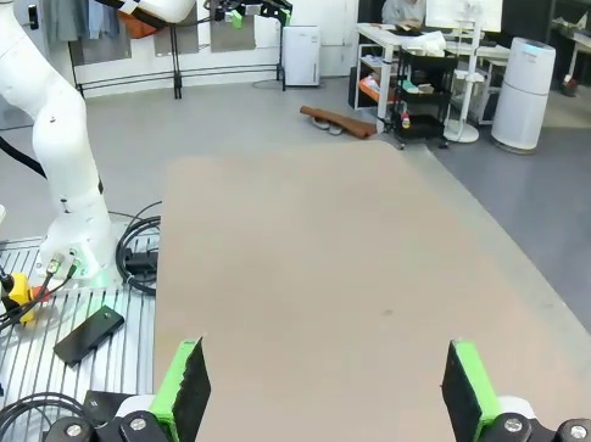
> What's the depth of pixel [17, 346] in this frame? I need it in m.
0.74 meters
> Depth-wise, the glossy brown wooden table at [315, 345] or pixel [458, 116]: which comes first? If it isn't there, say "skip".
skip
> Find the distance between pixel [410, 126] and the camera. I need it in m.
3.10 meters
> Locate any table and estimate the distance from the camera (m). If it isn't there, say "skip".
[314, 275], 0.73 meters
